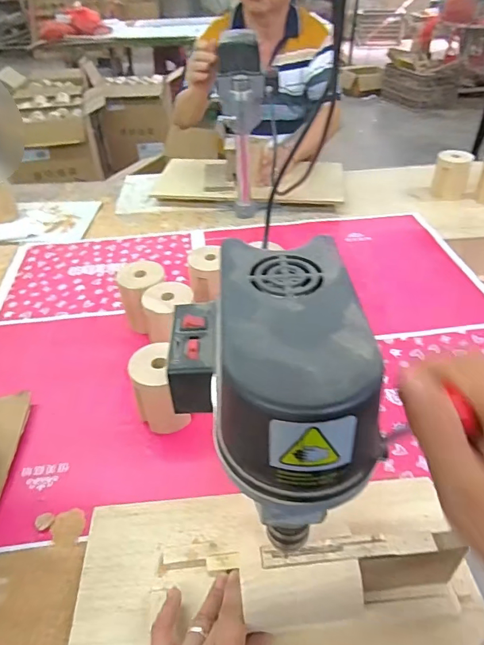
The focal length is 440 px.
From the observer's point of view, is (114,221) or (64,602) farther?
(114,221)

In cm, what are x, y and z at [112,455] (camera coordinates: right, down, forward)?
(-17.3, 17.8, 59.1)

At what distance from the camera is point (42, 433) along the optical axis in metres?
0.61

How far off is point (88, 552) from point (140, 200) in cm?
87.6

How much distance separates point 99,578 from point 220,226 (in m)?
0.79

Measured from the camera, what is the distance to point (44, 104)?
2393 millimetres

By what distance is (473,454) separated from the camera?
0.693 ft

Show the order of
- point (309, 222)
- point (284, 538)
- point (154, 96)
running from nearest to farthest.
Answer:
point (284, 538) < point (309, 222) < point (154, 96)

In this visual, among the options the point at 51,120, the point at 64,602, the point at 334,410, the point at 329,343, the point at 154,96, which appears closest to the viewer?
the point at 334,410

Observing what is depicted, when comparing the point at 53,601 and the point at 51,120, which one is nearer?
the point at 53,601

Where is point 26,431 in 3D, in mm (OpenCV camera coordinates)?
(-299, 151, 611)

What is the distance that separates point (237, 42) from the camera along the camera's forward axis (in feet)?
2.81

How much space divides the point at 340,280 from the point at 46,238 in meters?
0.92

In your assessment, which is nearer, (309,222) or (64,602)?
(64,602)

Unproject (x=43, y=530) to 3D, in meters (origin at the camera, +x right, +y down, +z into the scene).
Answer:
(-0.228, 0.238, 0.505)

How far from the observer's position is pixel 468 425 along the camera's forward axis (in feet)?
0.72

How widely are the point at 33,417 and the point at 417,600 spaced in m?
0.53

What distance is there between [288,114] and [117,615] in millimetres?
1294

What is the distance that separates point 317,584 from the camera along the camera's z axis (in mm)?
361

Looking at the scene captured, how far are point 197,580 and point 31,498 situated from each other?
0.786ft

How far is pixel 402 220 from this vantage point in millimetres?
1010

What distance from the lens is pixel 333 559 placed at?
0.37 metres

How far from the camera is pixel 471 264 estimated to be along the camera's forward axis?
2.916 ft
